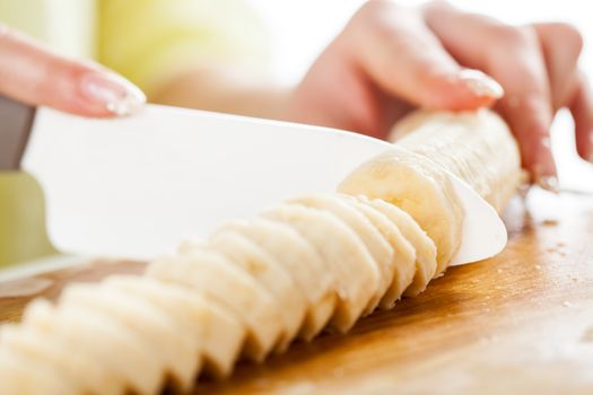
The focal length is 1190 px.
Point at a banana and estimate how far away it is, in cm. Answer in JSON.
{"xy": [193, 318], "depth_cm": 26.9}
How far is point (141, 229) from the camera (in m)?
0.39
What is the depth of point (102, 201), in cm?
38.6
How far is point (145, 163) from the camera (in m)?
0.38
